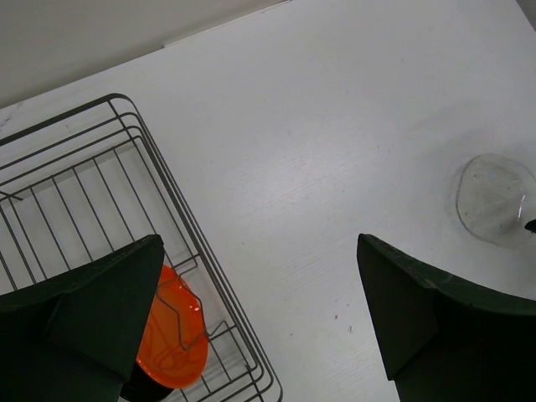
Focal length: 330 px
I need to center on the orange plate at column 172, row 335. Shift left or right? Return JSON. Answer: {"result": "left"}
In the direction the fingers point, how far is the orange plate ahead of the jaws in mm? Return JSON. Answer: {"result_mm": 39}
